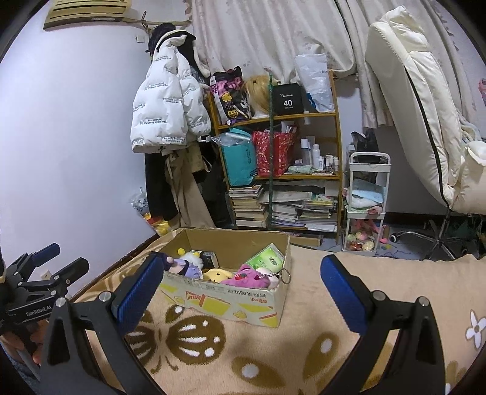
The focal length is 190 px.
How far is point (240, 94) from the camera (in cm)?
96.0
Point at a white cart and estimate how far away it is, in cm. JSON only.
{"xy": [367, 212], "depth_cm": 71.9}
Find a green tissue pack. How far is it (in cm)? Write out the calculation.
Position in the image: (269, 258)
Edge pixels: (259, 251), (275, 273)
Size in the image = sqrt((275 - 259)^2 + (273 - 251)^2) = 27 px
True size: about 5.3 cm
Distance = focal length * true size / size in the image = 190 * 5.3 / 27 = 37.3 cm
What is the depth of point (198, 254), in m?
0.408
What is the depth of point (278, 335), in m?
0.255
